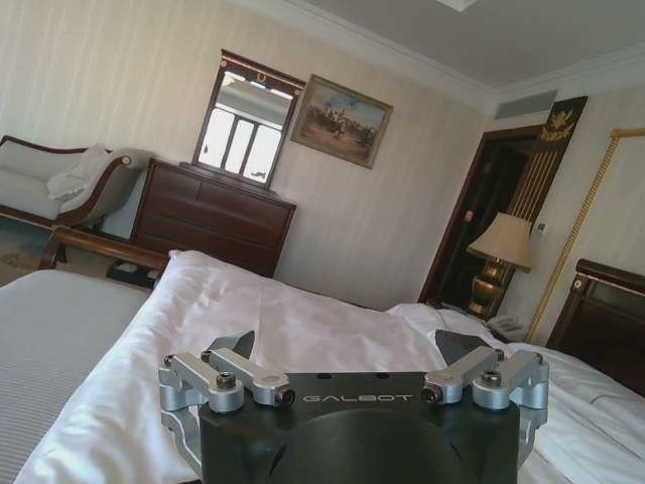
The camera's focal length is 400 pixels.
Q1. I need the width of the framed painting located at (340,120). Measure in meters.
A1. Looks like 0.806 m.

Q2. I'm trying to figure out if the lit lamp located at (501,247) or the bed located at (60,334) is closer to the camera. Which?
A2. The bed is closer to the camera.

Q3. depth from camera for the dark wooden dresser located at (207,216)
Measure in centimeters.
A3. About 312.6 cm.

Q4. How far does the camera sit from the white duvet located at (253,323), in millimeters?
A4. It's 1195 mm away.

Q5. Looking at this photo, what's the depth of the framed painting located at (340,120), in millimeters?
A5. It's roughly 3613 mm from the lens.

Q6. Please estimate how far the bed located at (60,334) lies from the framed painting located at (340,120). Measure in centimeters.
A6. My estimate is 299.2 cm.

